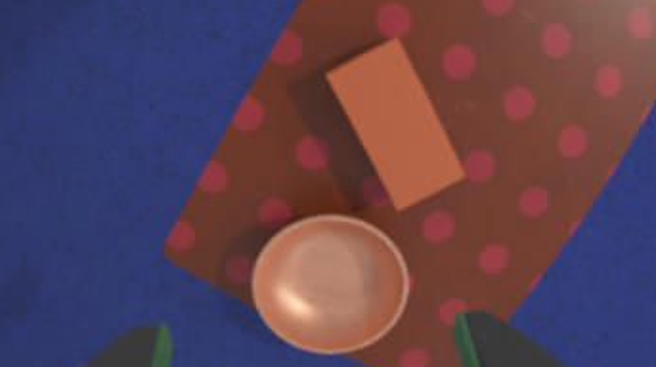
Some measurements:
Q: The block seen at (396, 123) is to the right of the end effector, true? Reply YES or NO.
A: YES
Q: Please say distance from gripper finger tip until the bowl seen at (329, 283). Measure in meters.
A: approx. 0.268 meters
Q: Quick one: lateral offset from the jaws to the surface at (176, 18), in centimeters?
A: 8.7 centimeters to the left
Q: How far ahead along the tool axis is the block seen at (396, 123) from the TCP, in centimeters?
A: approx. 20.8 centimeters
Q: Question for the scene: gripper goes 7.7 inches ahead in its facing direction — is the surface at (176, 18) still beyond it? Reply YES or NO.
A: YES
